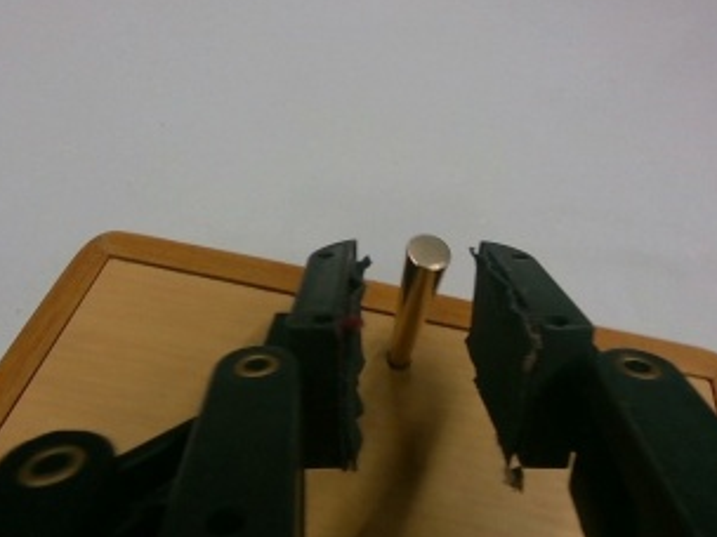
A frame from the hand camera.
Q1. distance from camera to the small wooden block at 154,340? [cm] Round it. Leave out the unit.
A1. 12

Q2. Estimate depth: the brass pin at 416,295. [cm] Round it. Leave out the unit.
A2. 10

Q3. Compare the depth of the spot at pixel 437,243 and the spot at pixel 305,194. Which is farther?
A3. spot at pixel 305,194

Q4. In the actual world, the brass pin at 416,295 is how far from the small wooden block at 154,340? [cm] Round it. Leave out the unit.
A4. 6

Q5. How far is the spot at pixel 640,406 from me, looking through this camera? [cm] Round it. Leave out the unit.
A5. 6

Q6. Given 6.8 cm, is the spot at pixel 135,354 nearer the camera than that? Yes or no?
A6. no

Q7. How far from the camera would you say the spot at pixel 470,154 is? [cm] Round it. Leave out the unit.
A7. 20

